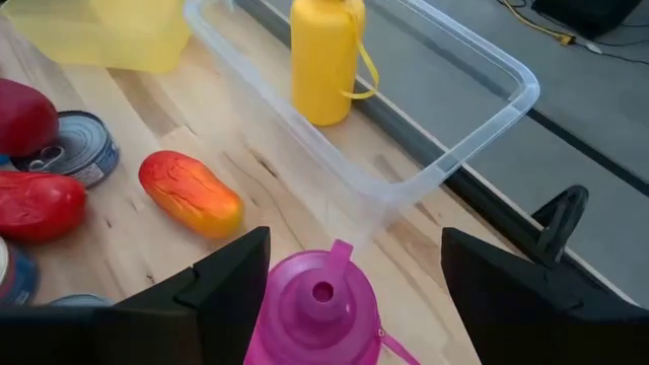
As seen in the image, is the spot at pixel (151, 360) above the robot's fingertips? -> no
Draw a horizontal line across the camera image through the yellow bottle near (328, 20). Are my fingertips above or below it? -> below
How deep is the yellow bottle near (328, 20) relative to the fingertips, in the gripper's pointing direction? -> 0.234 m
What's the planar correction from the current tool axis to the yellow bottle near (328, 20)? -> left: 0.009 m, up: 0.091 m
